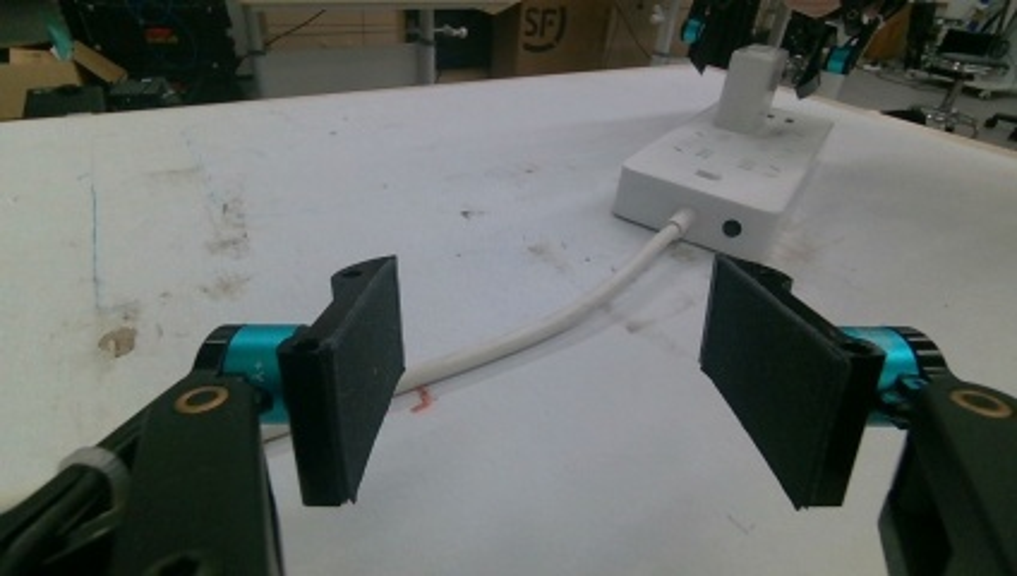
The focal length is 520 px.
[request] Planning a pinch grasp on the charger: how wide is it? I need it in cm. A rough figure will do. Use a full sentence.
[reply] The charger measures 3 centimetres across.
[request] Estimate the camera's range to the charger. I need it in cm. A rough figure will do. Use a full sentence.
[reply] Judging by eye, the charger is 34 centimetres from the camera.
